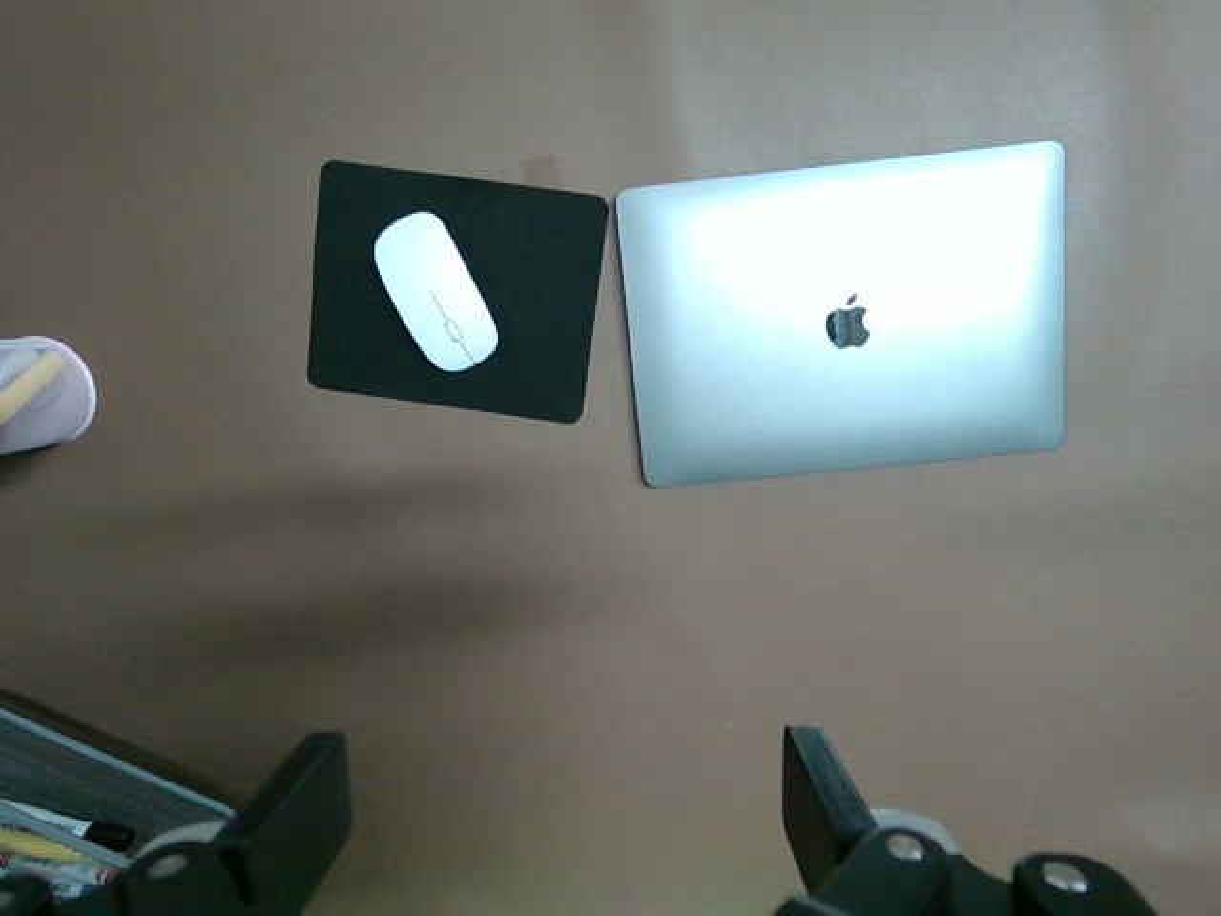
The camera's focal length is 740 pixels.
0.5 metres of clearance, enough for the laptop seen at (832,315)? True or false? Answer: True
